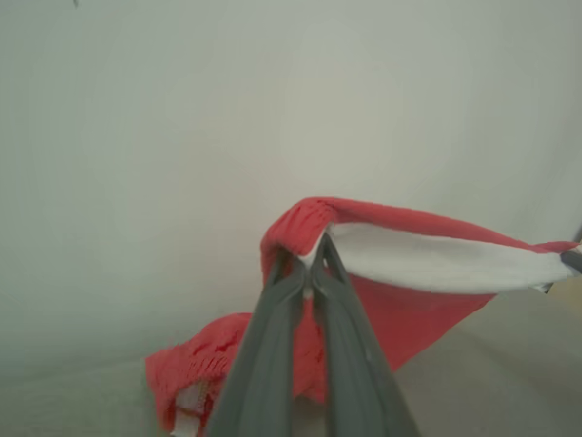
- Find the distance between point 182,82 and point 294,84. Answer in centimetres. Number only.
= 12
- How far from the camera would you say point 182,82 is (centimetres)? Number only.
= 29
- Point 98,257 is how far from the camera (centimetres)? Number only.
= 32
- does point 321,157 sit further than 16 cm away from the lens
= Yes
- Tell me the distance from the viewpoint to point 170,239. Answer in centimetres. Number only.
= 35
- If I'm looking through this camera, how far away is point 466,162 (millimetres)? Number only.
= 541
